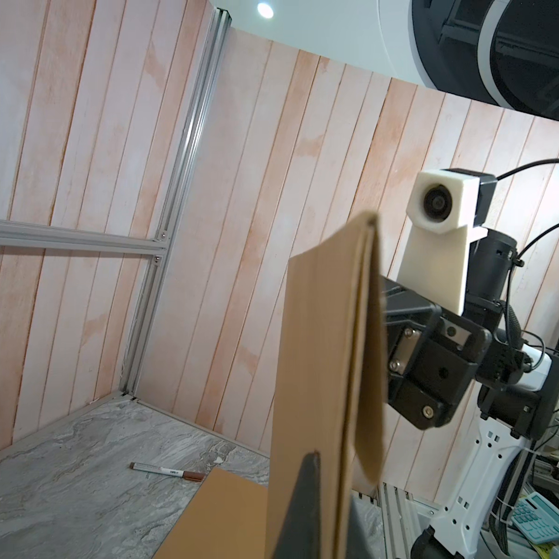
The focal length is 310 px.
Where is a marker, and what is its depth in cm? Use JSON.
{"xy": [194, 476], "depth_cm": 62.1}
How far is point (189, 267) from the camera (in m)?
0.83
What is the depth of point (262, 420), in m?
0.84
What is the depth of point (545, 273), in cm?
75.1
